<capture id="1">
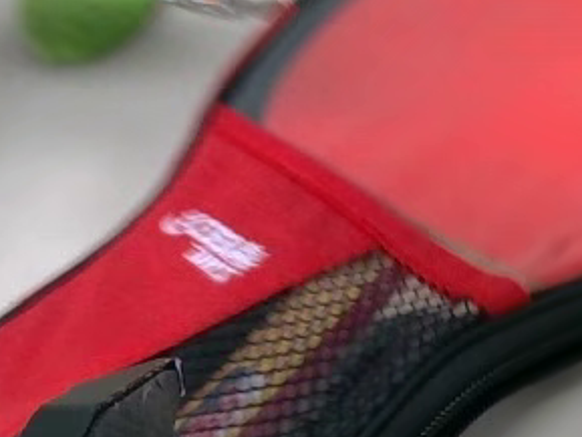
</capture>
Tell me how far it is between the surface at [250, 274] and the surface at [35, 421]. Roughly 11.2 centimeters in a straight line.
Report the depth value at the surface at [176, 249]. 20.1 centimeters, roughly.
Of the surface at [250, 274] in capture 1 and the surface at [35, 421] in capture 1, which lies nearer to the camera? The surface at [35, 421] in capture 1 is nearer the lens.
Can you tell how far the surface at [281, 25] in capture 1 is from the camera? I'd say 24.8 centimeters.
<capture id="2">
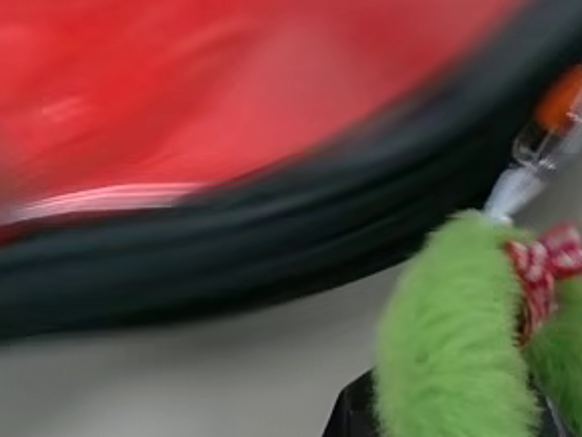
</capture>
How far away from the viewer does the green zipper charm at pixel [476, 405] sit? 6.6 centimeters, roughly.
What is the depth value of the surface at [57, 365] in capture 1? 19.5 centimeters.
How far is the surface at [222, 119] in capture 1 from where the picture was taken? About 21.8 centimeters from the camera.
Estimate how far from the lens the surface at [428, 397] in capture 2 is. Somewhere near 6.8 centimeters.
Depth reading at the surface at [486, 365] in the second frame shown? I'd say 6.9 centimeters.
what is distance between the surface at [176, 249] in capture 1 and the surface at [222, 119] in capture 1 It's about 3.9 centimeters.
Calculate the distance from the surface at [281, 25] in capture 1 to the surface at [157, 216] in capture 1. Straight line: 7.6 centimeters.
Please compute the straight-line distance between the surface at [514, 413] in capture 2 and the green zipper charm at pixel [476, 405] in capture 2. Around 0.3 centimeters.
